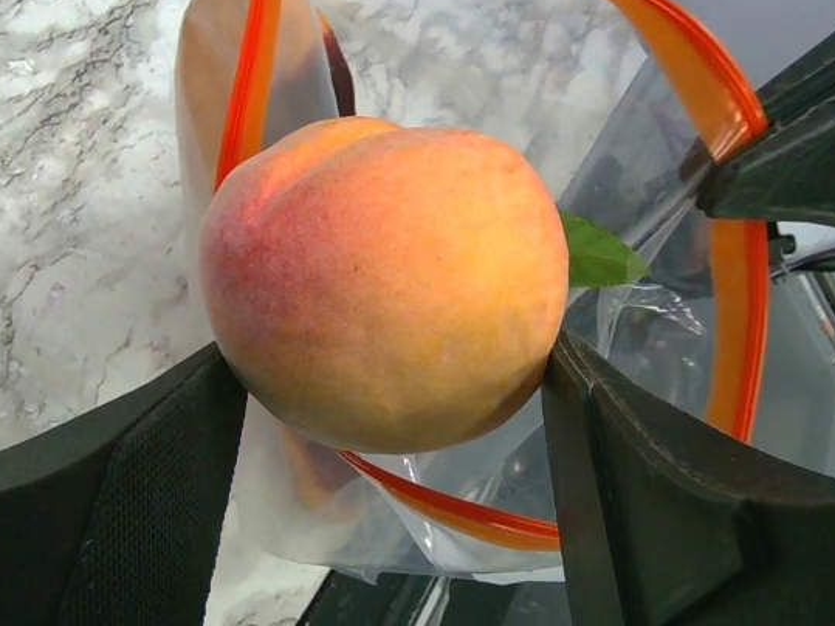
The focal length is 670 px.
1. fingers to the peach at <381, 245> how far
0.045 meters
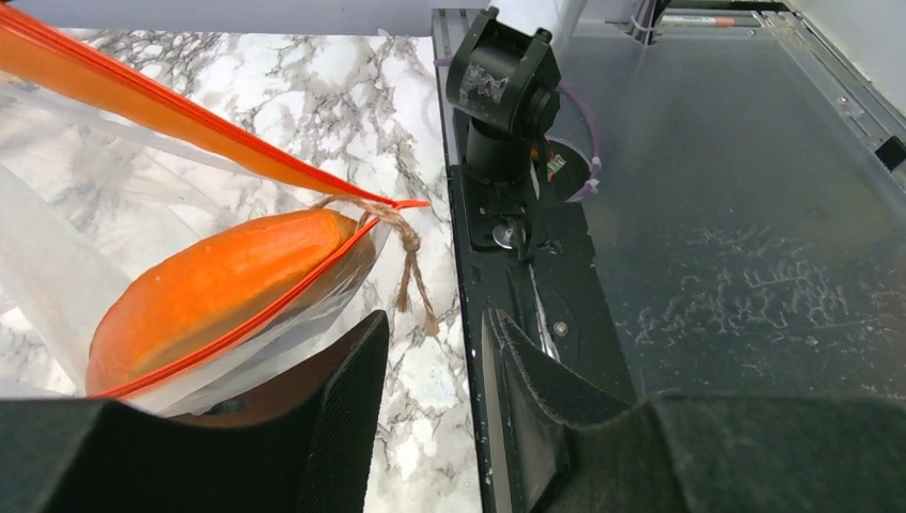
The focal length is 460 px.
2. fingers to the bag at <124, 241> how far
0.374 meters
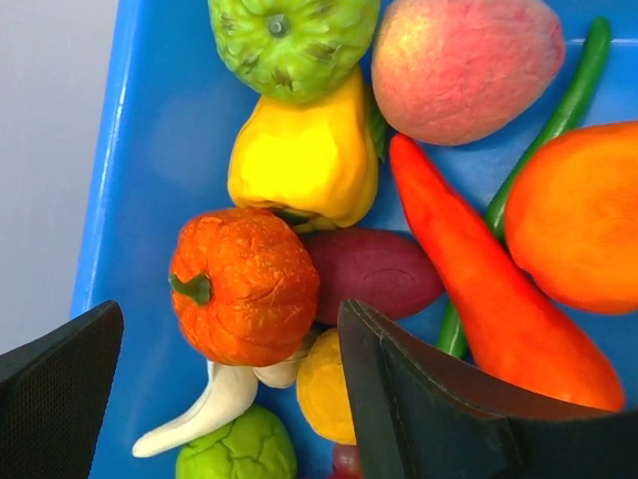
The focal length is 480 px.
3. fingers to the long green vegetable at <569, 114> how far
0.169 meters
